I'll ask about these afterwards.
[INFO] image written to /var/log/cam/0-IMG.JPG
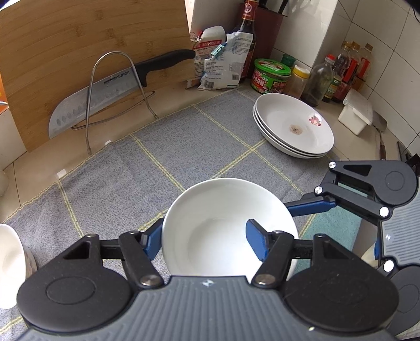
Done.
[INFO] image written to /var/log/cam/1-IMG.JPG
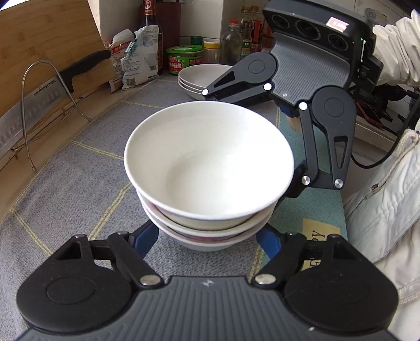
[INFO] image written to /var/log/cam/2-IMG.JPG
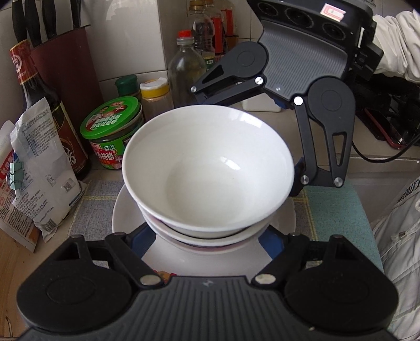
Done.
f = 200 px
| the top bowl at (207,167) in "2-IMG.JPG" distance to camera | 6.2 inches |
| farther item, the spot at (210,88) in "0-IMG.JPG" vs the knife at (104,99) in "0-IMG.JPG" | The spot at (210,88) in "0-IMG.JPG" |
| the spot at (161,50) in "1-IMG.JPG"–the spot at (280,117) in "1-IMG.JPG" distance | 14.5 inches |
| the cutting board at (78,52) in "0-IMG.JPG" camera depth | 7.8 inches |
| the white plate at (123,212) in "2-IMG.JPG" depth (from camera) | 7.1 inches |
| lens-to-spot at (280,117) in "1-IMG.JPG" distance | 13.8 inches |
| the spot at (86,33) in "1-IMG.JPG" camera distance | 9.9 inches |
